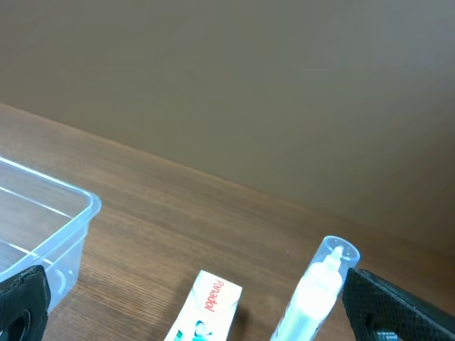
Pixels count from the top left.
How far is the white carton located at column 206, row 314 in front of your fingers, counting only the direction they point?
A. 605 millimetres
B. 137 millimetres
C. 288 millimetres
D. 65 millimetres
B. 137 millimetres
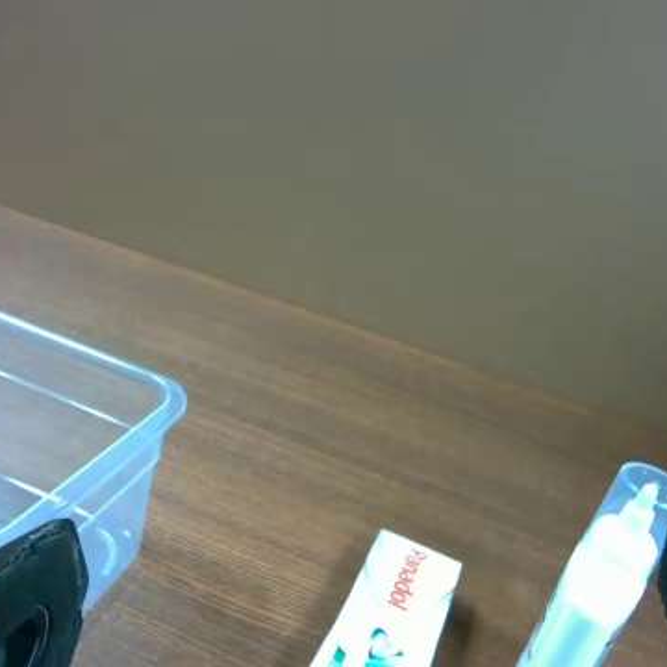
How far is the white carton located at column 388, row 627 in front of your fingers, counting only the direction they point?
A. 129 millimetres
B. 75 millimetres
A. 129 millimetres
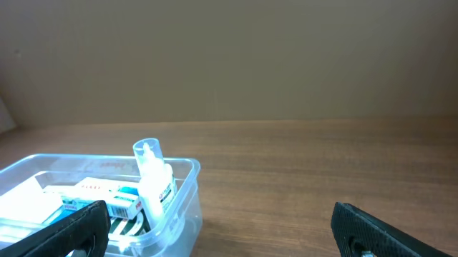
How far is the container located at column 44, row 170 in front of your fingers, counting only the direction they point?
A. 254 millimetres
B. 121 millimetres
A. 254 millimetres
